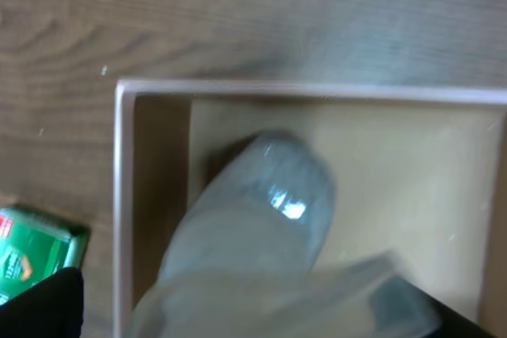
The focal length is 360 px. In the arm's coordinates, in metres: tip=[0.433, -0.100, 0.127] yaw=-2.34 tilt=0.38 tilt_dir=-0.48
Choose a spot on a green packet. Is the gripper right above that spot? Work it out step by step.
Green packet: pixel (26, 260)
Going straight down, the gripper lands at: (255, 193)
Error right in the picture ≈ -0.140 m
Error up in the picture ≈ -0.044 m
Picture right, in the arm's axes = (cos(yaw), sin(yaw)) = (cos(-2.34), sin(-2.34)) = (-0.696, -0.718)
Picture up, in the arm's axes = (-sin(yaw), cos(yaw)) = (0.718, -0.696)
Move = error right × picture right + error up × picture up = -0.140 × (-0.696, -0.718) + (-0.044) × (0.718, -0.696) = (0.066, 0.131) m
Target = tip + move = (0.433, -0.100) + (0.066, 0.131) = (0.499, 0.031) m
Length of the move = √(0.066² + 0.131²) = 0.147 m
Lined up (within 0.02 m)? 0.147 ≥ 0.02, so no
